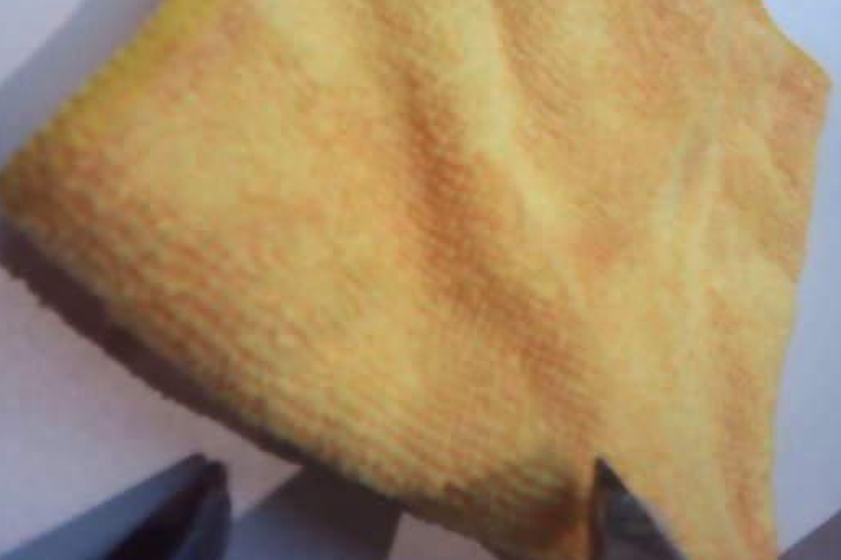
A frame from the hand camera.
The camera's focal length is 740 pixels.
**Question:** What's the along-axis gap between the gripper tips and the yellow rag? A rough figure will do.
**Answer:** 36 millimetres or so.

**Question:** am I lined up on the yellow rag to within 13 millimetres
**Answer:** no

